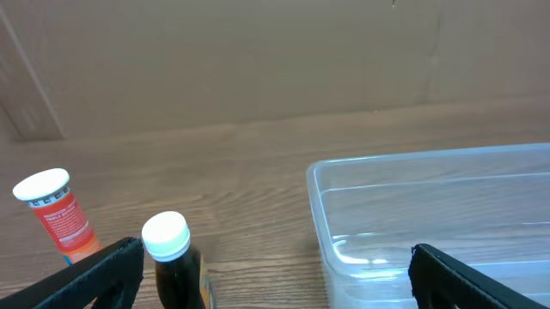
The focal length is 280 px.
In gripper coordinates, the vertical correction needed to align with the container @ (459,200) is 4.0 in down.
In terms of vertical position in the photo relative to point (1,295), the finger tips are further up.
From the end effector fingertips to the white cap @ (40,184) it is 8.0 in.
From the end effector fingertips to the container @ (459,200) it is 11.1 in.
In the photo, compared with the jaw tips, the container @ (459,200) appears higher.
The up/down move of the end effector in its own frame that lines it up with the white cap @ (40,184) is 1.5 in down.
